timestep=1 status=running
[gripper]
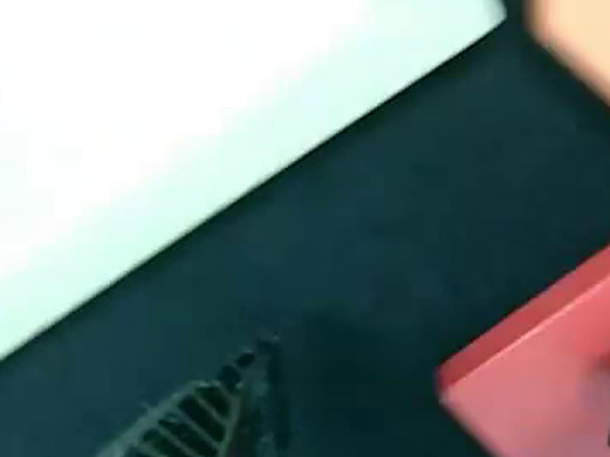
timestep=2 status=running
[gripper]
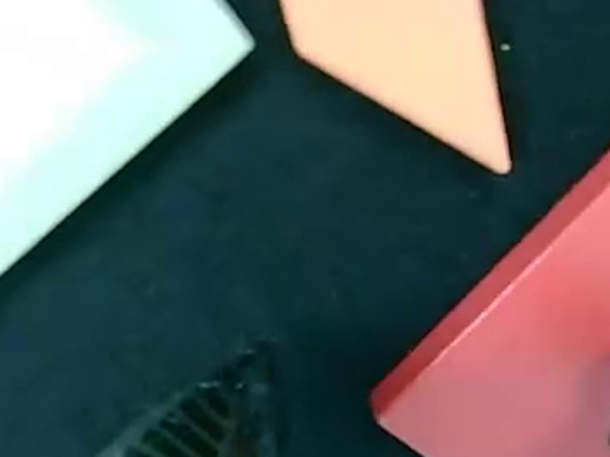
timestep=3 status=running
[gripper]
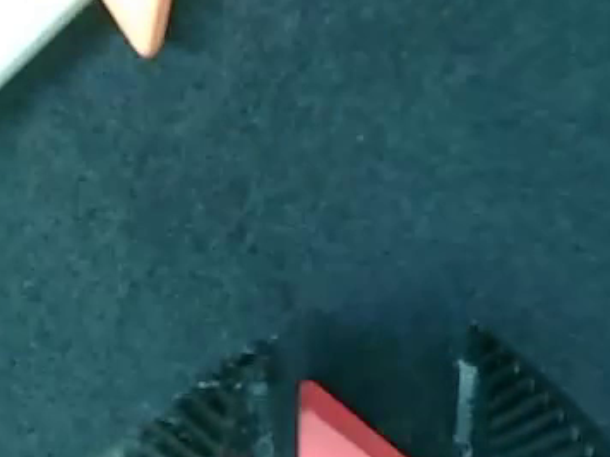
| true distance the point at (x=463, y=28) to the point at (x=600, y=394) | 6.9 cm |
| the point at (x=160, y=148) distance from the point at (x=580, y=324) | 7.4 cm |
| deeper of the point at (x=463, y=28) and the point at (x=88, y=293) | the point at (x=88, y=293) |
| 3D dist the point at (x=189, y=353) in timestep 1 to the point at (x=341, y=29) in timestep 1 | 5.9 cm |
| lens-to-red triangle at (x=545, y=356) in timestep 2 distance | 12.6 cm |
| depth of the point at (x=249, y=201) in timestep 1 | 12.2 cm |
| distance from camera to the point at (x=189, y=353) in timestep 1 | 13.3 cm |
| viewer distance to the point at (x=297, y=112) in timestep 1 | 11.3 cm |
